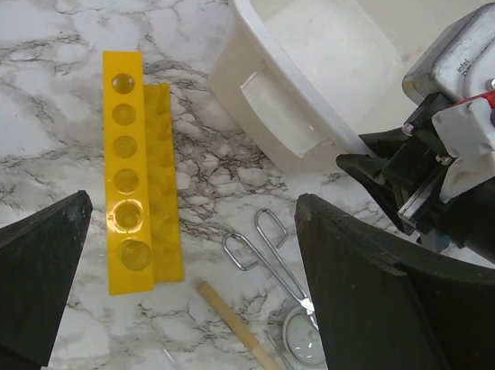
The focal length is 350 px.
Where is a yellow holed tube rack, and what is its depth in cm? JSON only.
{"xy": [143, 230], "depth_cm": 31.5}
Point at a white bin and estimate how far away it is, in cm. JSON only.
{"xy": [337, 14], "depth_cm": 50.5}
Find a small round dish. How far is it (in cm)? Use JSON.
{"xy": [301, 338], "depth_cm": 38.5}
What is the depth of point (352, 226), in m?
0.103
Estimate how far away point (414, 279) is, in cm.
6.5
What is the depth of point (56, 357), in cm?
35.5
